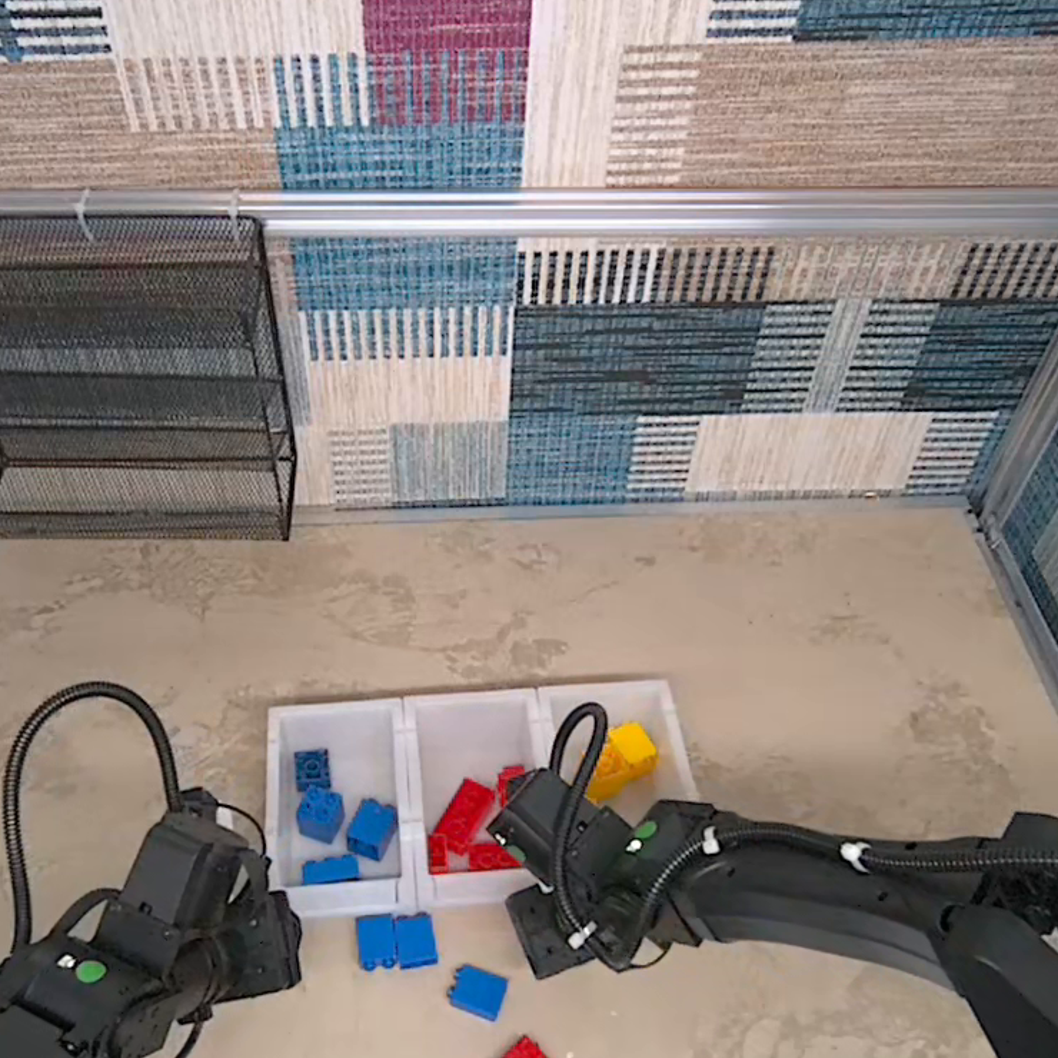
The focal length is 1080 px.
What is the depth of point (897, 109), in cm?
91.4
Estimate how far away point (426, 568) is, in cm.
118.5
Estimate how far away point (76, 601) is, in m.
1.160
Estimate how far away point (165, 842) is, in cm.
63.8
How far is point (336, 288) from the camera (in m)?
1.048
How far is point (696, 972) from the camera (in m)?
0.896
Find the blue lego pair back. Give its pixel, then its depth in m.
(403, 942), 0.903 m
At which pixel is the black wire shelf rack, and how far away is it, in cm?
(70, 376), 111.4 cm
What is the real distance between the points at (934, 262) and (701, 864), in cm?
71.5
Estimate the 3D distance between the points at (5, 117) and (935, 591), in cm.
100.8
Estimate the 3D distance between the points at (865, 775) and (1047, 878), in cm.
50.3
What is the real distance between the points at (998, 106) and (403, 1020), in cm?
90.5
